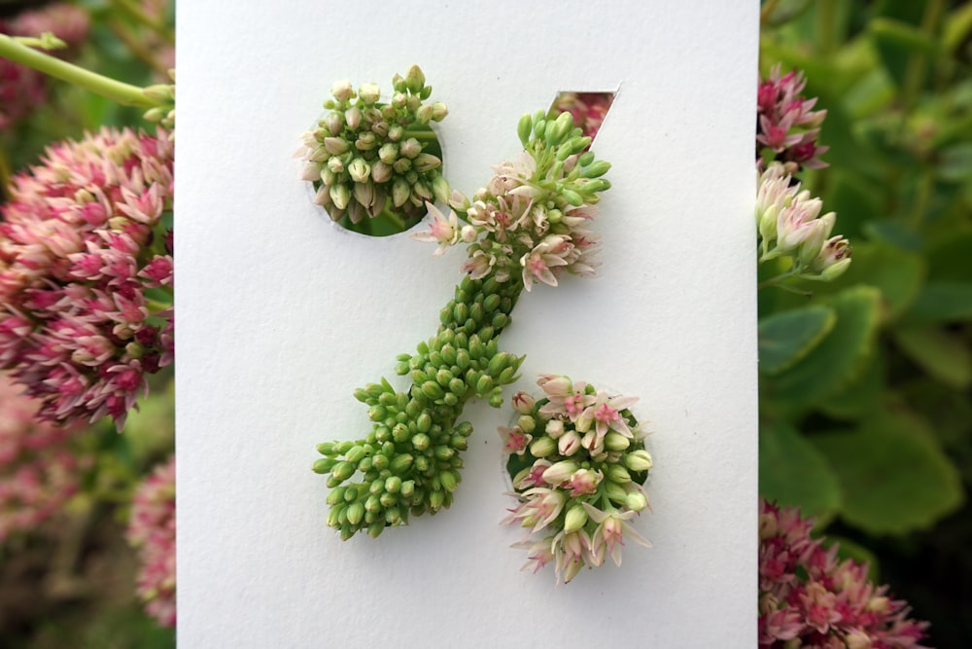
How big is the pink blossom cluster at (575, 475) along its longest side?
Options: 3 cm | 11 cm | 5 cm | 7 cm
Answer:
3 cm
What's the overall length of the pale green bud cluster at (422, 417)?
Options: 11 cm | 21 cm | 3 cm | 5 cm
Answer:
5 cm
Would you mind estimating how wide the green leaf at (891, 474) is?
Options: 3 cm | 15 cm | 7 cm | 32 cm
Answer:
3 cm
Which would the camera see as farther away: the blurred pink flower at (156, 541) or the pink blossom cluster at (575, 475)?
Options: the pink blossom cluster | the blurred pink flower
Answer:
the blurred pink flower
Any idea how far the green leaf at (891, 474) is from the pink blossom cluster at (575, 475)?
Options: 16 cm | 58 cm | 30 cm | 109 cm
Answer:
16 cm
